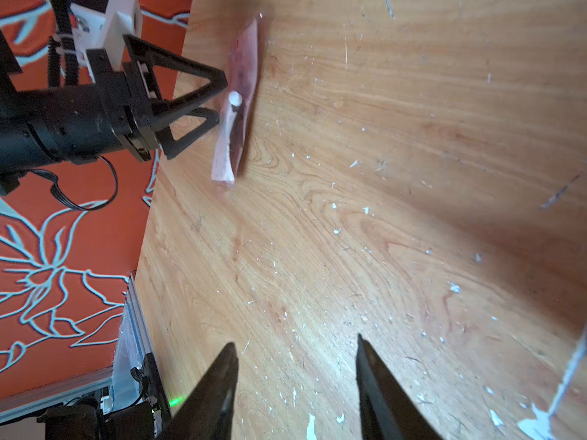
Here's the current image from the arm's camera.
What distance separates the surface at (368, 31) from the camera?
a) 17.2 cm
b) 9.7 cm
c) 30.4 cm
a) 17.2 cm
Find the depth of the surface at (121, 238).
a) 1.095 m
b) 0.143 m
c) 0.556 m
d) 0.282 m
c) 0.556 m
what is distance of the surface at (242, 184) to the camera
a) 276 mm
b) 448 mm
a) 276 mm
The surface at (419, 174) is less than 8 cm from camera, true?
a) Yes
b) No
b) No
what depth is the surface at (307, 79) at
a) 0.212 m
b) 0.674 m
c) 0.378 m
a) 0.212 m
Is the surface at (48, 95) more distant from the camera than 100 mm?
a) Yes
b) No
a) Yes
